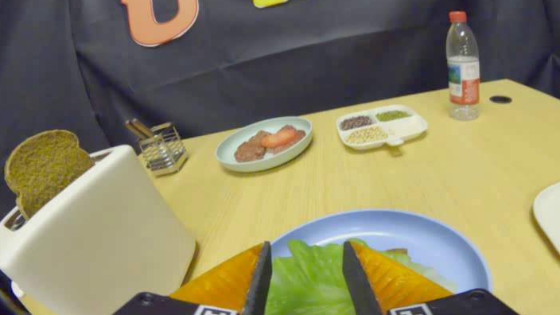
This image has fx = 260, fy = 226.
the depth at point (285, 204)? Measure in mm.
348 mm
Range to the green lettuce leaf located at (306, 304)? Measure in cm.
16 cm
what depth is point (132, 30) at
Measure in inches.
27 in
